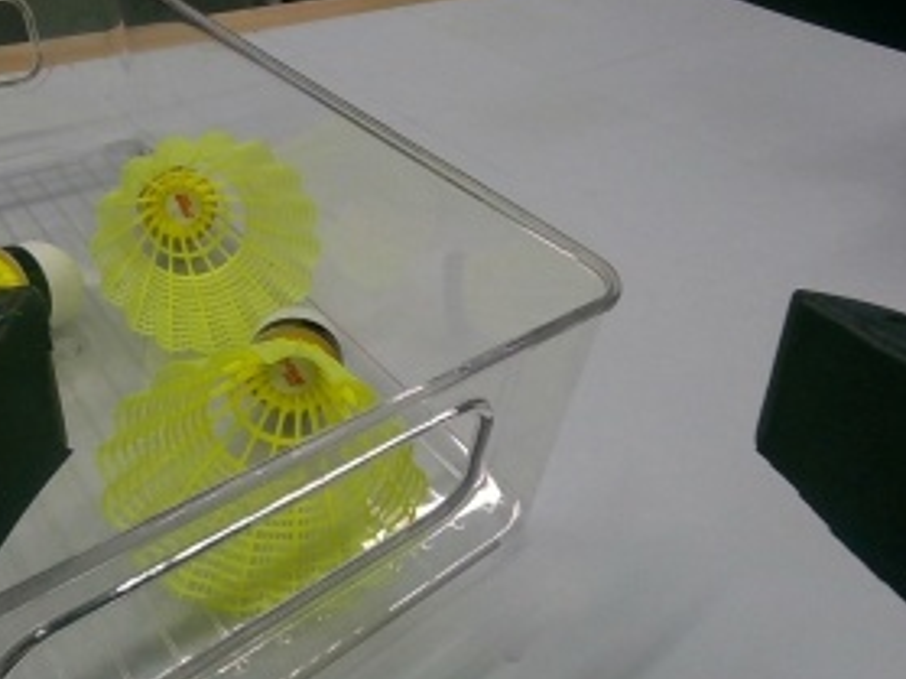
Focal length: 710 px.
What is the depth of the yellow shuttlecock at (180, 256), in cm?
20.8
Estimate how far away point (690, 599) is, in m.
0.170
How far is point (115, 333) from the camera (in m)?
0.225
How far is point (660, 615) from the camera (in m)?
0.166
